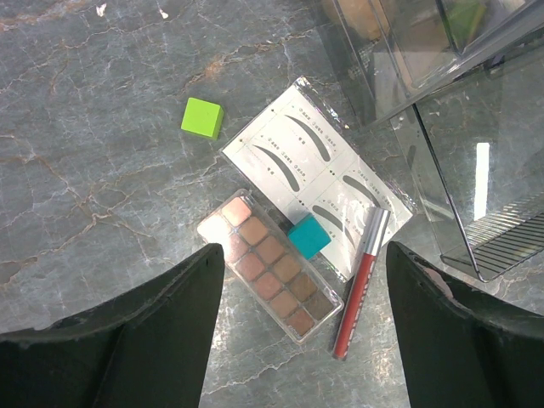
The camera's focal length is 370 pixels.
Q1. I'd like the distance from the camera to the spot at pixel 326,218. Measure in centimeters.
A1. 30.7

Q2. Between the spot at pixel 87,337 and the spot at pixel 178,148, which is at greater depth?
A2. spot at pixel 178,148

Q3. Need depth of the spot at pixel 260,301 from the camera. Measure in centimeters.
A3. 30.7

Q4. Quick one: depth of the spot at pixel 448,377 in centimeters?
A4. 8.0

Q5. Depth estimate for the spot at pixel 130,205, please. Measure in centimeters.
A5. 30.5

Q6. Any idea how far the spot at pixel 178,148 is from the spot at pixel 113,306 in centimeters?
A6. 22.9

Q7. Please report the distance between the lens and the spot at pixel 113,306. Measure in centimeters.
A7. 8.9

